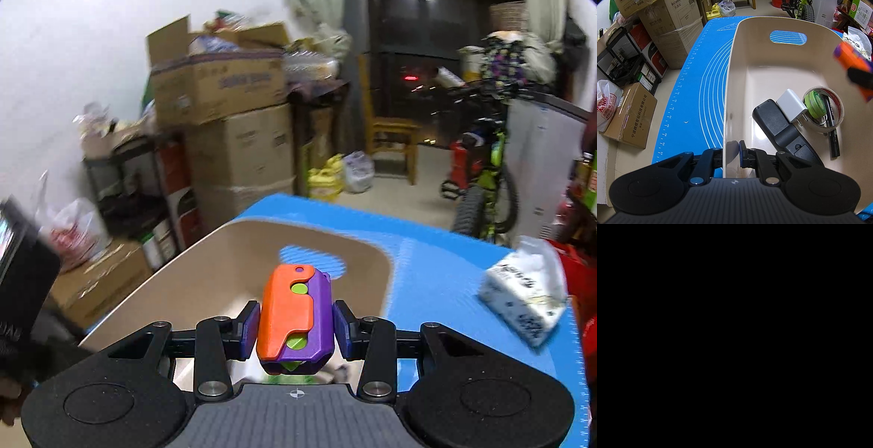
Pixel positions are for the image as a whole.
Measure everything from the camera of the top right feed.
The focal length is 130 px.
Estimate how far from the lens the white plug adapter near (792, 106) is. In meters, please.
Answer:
About 0.194 meters from the camera.
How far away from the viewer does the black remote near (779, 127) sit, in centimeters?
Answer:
19.6 centimeters.
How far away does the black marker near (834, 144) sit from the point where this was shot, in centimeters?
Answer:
Roughly 17.2 centimeters from the viewpoint.
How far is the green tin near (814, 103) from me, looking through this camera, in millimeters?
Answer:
It's roughly 181 millimeters from the lens.
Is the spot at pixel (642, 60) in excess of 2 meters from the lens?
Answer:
No.
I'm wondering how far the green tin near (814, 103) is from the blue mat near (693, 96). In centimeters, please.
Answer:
Looks like 23.4 centimeters.
